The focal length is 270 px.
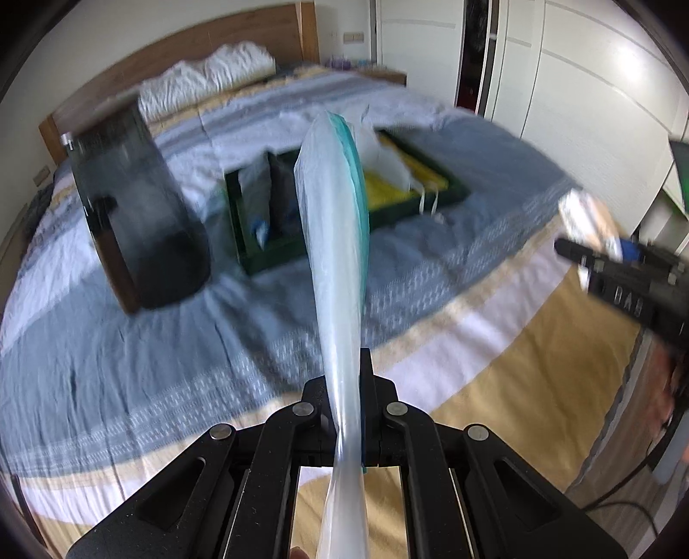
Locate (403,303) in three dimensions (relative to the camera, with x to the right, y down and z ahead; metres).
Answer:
(0.052, 0.011, 0.232)

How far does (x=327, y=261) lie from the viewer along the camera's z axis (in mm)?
83

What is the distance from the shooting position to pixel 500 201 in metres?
0.31

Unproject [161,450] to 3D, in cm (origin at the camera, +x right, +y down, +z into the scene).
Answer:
(-15.9, 13.9, 15.8)

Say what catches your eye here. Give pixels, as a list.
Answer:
- handle [114,261]

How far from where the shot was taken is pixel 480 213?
297 millimetres

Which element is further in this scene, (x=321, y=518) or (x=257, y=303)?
(x=257, y=303)

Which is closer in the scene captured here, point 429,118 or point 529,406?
point 529,406

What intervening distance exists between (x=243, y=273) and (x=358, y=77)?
942 millimetres

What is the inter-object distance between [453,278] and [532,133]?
1223 millimetres

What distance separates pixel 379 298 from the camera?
0.24 meters

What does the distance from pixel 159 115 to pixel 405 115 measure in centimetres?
97.5

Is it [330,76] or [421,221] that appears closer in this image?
[421,221]

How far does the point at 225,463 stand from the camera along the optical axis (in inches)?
1.94

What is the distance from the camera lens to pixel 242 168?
0.35 meters

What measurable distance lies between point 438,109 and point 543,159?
0.920 feet

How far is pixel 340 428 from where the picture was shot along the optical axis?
66 mm

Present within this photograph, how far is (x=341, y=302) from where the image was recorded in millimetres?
79
